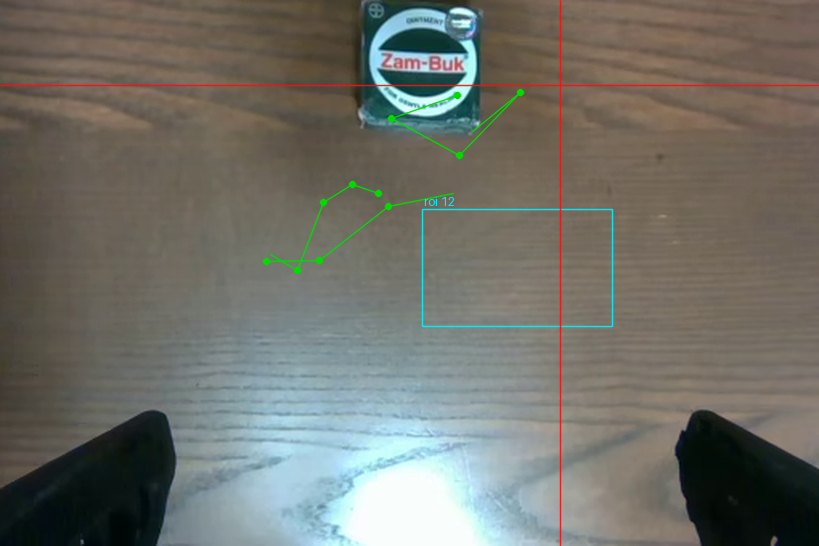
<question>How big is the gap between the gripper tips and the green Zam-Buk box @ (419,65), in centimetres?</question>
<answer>22.0</answer>
